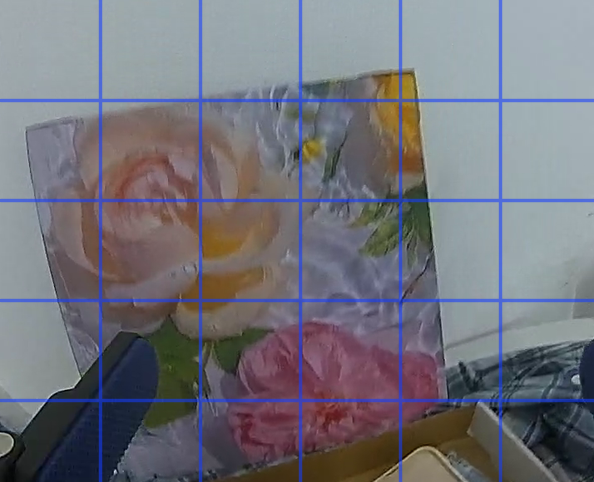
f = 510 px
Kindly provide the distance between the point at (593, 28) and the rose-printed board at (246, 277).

Straight line: 40.4 cm.

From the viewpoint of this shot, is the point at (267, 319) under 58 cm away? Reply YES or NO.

YES

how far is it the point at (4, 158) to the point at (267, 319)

Around 23.7 cm.

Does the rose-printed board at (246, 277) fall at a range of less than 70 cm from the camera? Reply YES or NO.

YES

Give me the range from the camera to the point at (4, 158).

Its depth is about 34.2 cm.

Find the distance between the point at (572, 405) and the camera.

It's 35.4 cm away.

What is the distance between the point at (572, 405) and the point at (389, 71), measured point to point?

I'd say 30.4 cm.

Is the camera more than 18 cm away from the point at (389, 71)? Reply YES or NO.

YES

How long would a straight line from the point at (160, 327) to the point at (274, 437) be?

Straight line: 12.9 cm.

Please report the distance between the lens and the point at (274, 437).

It's 40.1 cm away.

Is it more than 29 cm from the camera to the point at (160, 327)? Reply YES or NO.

YES

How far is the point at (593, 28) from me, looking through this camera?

Around 41.1 cm.

